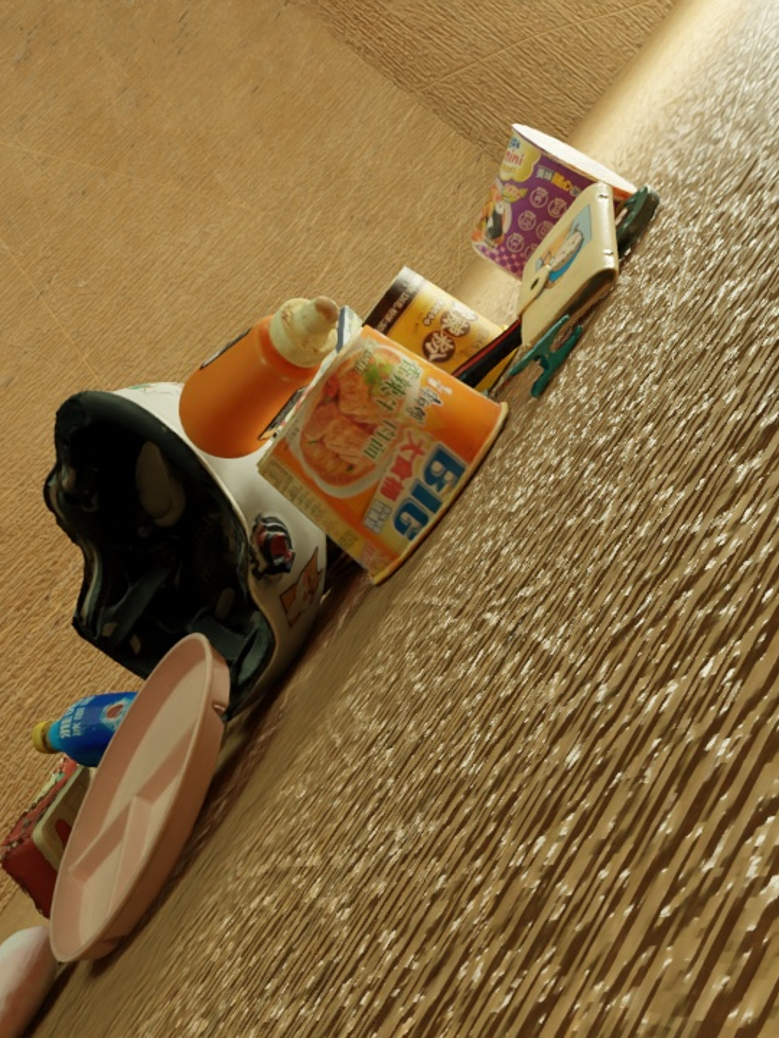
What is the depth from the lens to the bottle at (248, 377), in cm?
83.5
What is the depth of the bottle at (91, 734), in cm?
113.8
